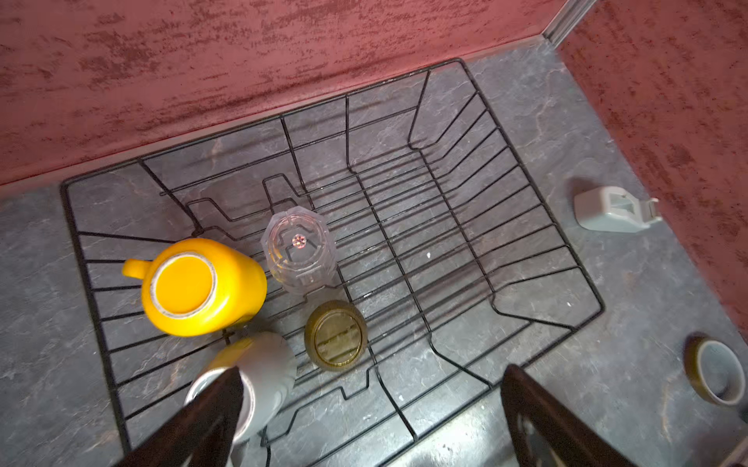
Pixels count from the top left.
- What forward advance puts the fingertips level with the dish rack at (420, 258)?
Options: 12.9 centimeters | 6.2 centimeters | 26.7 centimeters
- 26.7 centimeters
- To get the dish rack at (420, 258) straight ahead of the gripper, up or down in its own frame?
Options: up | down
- down
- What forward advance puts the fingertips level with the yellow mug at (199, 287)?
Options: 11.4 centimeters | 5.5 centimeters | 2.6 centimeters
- 11.4 centimeters
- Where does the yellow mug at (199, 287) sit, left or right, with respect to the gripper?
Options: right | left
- left
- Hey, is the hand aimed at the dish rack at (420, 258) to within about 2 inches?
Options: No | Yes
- No
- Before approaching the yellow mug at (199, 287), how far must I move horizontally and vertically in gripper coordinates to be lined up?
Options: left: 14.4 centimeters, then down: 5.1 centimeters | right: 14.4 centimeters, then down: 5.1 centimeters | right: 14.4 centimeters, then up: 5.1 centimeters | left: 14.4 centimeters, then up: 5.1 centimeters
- left: 14.4 centimeters, then down: 5.1 centimeters
